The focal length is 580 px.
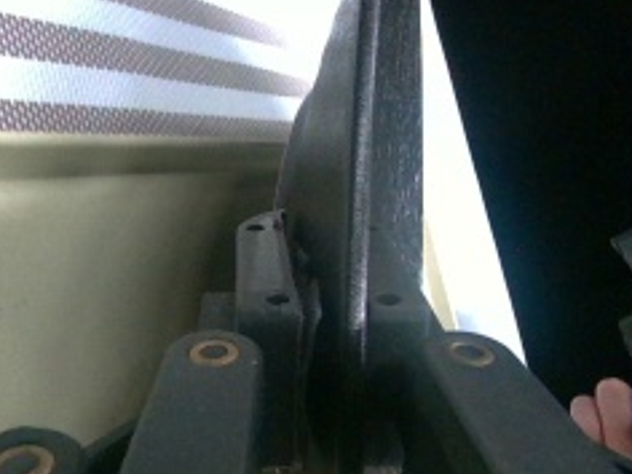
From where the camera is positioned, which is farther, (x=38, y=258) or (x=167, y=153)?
(x=167, y=153)

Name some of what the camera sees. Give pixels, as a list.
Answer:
- plate (381, 124)

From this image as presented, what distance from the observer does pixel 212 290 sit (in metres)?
0.177

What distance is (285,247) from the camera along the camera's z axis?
0.102m

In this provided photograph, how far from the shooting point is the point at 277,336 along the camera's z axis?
8.0 cm

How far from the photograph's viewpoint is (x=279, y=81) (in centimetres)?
25.3

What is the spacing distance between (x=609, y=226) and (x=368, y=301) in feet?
3.799

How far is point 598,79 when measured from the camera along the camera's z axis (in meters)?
1.080

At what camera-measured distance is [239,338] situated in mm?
75

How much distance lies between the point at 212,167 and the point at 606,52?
1.073m

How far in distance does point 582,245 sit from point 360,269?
45.64 inches

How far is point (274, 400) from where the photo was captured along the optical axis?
0.267 ft

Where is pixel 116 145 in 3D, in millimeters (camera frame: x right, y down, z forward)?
(-50, -23, 141)

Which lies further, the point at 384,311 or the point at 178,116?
the point at 178,116

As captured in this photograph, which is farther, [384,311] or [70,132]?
[70,132]

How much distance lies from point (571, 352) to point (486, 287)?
2.640 ft

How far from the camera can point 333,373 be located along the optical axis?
0.268 ft

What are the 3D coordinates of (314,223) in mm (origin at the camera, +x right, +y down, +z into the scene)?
(0, -2, 100)
